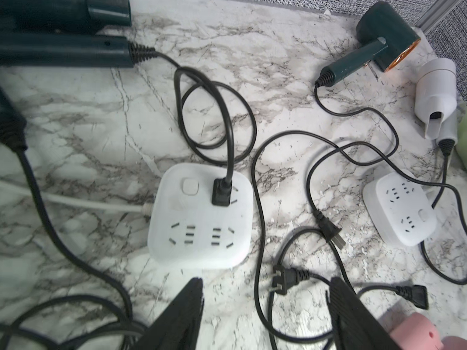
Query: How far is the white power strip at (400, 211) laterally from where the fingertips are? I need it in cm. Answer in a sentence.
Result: The side offset from the fingertips to the white power strip at (400, 211) works out to 19.5 centimetres to the right.
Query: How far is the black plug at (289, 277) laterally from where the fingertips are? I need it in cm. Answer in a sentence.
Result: The side offset from the fingertips to the black plug at (289, 277) works out to 2.9 centimetres to the right.
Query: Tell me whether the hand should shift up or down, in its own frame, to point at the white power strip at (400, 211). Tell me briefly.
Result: Go down.
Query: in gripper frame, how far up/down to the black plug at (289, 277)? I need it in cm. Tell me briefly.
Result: Move 10.6 centimetres down.
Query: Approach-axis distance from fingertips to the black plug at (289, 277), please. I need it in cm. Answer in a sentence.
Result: For the fingertips to be even with the black plug at (289, 277), the arm must advance 8.5 centimetres.
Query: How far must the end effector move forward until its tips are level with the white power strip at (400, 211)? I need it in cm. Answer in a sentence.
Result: The forward distance from the fingertips along the tool axis to the white power strip at (400, 211) is 17.0 centimetres.
